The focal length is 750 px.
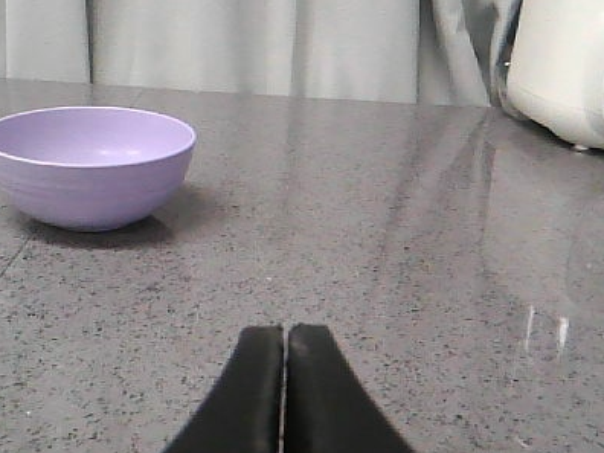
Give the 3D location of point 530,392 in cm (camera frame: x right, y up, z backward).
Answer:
(10.4, -7.6, -35.4)

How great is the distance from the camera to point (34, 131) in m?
0.520

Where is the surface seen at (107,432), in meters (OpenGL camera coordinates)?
(-0.078, -0.082, -0.306)

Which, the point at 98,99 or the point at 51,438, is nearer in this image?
the point at 51,438

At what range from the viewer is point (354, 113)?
819mm

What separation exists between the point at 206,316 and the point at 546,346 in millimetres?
175

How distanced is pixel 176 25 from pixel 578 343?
612 millimetres

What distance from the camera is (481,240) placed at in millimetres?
516

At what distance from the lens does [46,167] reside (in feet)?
1.390

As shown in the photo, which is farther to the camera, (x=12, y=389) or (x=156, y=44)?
(x=156, y=44)

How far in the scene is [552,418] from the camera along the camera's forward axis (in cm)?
33.8

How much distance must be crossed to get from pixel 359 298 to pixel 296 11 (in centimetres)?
51.5

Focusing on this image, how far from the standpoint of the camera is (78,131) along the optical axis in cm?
53.8

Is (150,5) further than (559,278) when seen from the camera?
Yes

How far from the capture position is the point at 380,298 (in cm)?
42.7

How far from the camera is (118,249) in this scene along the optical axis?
1.515 feet

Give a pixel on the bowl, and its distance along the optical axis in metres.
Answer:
(87, 167), 0.425 metres

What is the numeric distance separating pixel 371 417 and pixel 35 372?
0.932 ft
